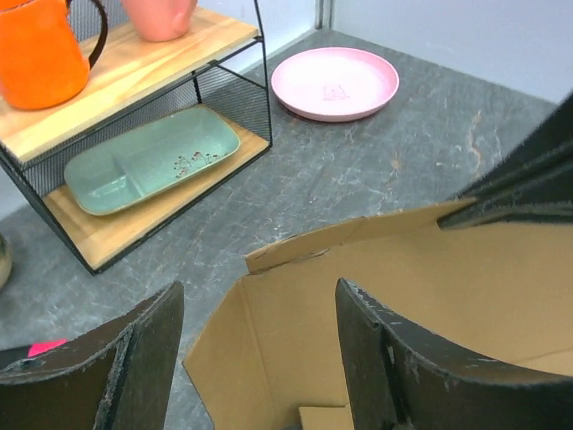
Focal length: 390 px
1. fingertips short of the paper box near (492, 285) after moving the gripper 50 millimetres forward? Answer yes or no.
yes
2. For alignment with the gripper, which side of the frame should the paper box near (492, 285) be shifted toward?
left
